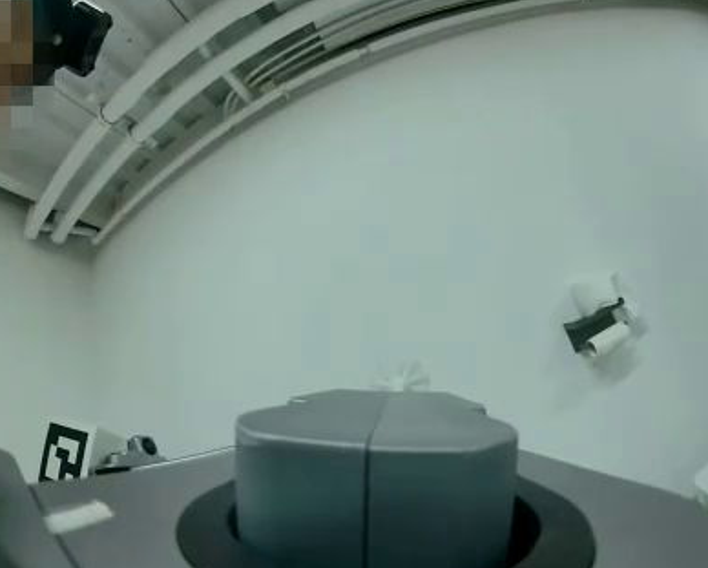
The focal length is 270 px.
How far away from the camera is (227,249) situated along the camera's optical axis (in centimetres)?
109.6

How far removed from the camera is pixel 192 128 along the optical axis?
4.542 ft

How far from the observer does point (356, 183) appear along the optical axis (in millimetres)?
964

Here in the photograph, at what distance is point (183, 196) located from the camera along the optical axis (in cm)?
126.7

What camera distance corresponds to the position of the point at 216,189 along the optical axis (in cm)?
119.3

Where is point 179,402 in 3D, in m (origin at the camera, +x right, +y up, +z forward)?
(-0.766, -0.496, 1.043)

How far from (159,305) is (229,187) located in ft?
2.085

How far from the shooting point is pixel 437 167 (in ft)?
2.894

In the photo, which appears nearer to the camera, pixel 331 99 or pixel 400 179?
pixel 400 179

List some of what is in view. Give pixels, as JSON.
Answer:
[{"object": "bristles", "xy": [402, 377]}]

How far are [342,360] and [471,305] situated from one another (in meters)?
0.437

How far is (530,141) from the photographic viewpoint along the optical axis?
0.795 meters

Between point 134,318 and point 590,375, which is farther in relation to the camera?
point 134,318

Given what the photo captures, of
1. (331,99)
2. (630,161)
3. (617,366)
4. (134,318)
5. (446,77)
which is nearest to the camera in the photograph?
(617,366)

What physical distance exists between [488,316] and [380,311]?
0.327m

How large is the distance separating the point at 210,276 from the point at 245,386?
471 millimetres

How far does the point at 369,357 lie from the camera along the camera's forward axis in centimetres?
82.7

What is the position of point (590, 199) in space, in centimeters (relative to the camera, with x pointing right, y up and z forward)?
(75.9, 29.2, 69.2)
